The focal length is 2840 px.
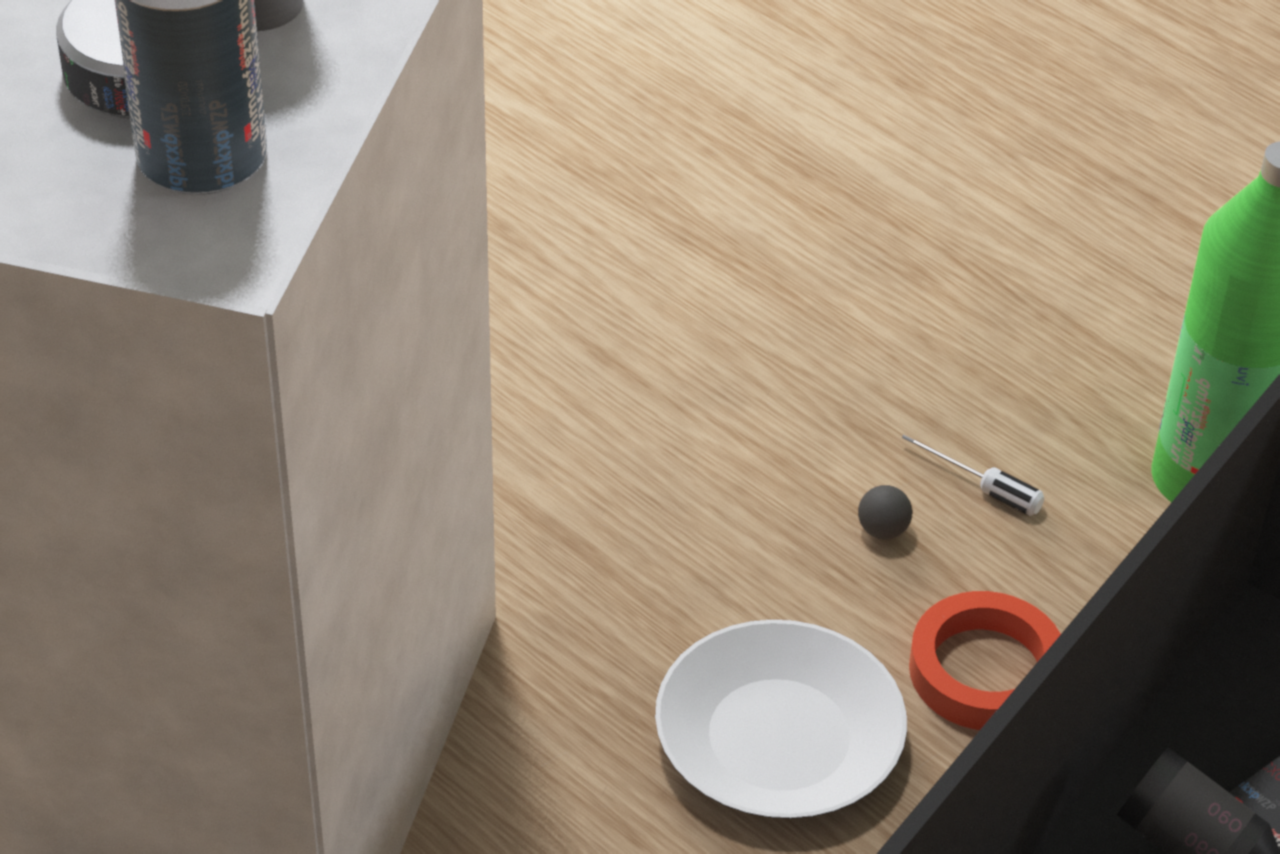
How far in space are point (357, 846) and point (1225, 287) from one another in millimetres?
703

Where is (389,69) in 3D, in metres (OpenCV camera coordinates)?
(-0.131, -0.188, 1.488)

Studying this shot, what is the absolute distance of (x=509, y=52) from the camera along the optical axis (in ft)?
8.060

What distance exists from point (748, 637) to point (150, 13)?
31.01 inches

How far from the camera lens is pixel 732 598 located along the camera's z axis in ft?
6.640

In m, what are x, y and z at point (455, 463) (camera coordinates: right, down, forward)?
(-0.116, 0.023, 1.790)

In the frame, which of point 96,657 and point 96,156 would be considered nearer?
point 96,156

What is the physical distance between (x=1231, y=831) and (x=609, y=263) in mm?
741

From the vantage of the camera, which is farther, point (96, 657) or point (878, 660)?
point (878, 660)

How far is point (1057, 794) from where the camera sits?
1.852 m

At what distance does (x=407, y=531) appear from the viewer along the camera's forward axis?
1704mm

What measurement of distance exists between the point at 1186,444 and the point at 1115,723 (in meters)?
0.255

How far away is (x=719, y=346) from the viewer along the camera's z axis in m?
2.205

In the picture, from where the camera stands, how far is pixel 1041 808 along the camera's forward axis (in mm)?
1832

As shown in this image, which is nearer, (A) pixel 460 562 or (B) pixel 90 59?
(B) pixel 90 59

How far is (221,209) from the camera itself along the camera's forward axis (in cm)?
140.7

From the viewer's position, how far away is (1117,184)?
2351mm
